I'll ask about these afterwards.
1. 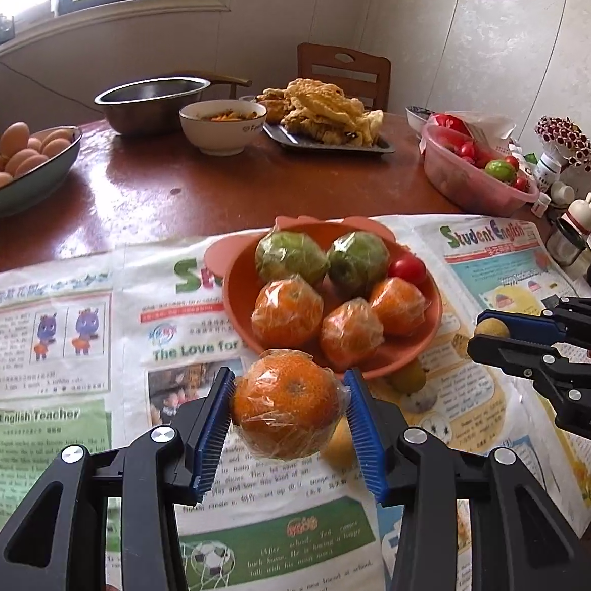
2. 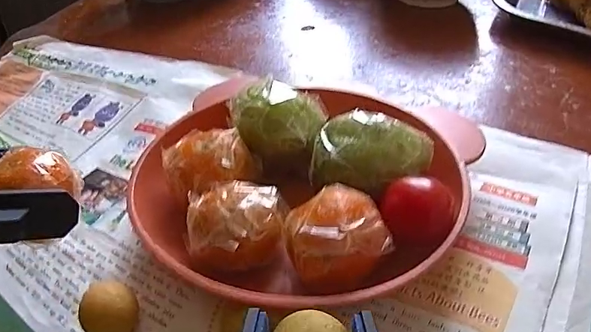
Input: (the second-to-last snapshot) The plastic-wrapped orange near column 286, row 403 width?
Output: approx. 3.9 cm
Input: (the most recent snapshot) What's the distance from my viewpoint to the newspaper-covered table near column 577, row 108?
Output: approx. 26.2 cm
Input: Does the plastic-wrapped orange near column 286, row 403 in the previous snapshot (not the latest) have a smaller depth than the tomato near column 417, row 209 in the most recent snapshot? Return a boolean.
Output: true
